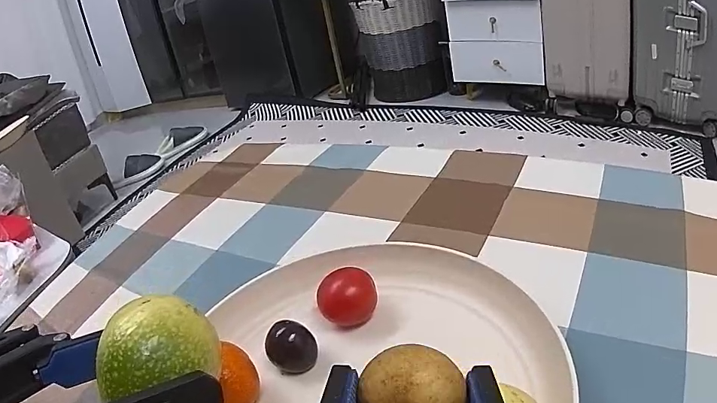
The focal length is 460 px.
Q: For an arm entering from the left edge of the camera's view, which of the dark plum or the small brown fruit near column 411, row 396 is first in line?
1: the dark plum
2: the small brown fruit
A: 1
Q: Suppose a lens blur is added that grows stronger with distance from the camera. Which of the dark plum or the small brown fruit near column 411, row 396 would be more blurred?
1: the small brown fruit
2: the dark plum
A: 2
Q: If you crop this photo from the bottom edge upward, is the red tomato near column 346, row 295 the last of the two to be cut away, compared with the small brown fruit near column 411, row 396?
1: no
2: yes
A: 2
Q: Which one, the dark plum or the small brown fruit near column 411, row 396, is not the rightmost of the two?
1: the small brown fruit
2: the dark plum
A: 2
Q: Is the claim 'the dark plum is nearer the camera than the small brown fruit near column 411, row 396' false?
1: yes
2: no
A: 1
